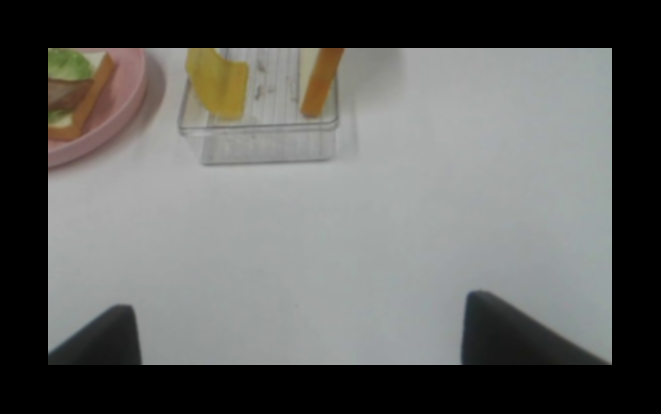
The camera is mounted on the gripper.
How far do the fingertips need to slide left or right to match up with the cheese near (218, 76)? 0.066 meters left.
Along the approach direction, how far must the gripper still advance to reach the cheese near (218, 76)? 0.406 meters.
